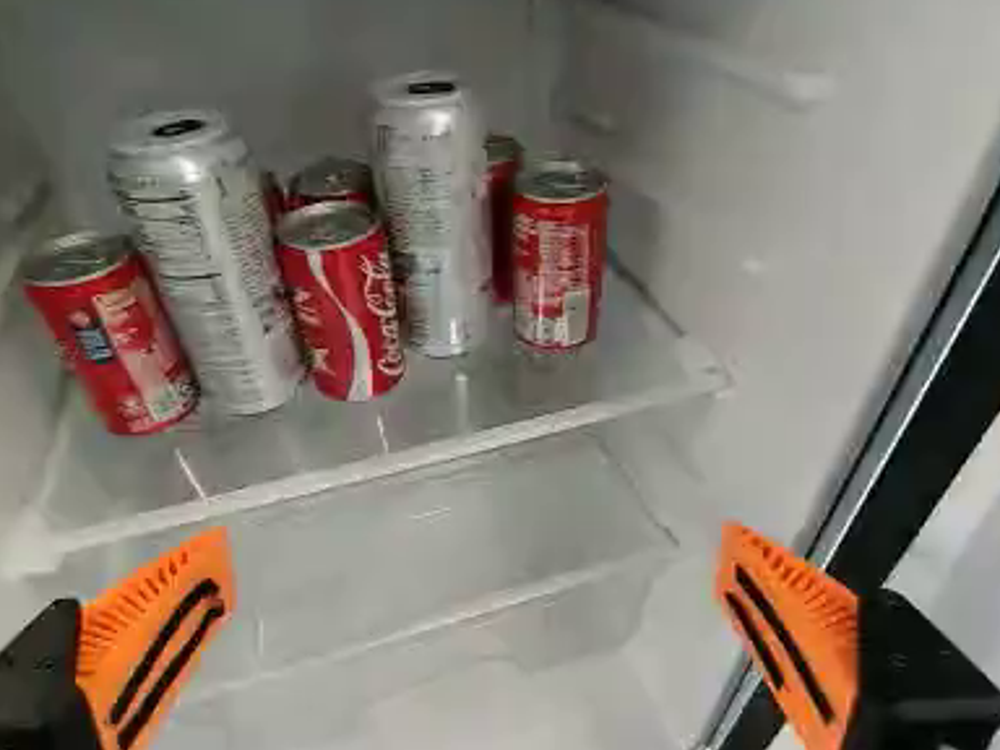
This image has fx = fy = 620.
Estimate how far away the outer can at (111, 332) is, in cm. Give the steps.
Real size ≈ 10.9 cm
Opposite edges: (65, 239), (159, 427)
Size in the image = √((159 − 65)² + (427 − 239)²) = 210 px
Depth = focal length × real size / size in the image = 620 × 10.9 / 210 = 32.2 cm
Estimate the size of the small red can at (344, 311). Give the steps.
Real size ≈ 11.2 cm
Opposite edges: (322, 203), (362, 399)
Size in the image = √((362 − 322)² + (399 − 203)²) = 200 px
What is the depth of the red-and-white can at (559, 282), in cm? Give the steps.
Real size ≈ 11.5 cm
Opposite edges: (559, 160), (559, 350)
Size in the image = 350 − 160 = 190 px
Depth = focal length × real size / size in the image = 620 × 11.5 / 190 = 37.5 cm
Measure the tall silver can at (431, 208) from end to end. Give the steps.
Real size ≈ 15.8 cm
Opposite edges: (425, 73), (439, 354)
Size in the image = √((439 − 425)² + (354 − 73)²) = 281 px
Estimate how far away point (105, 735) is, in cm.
12.1
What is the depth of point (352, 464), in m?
0.33
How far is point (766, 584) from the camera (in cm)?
15.1
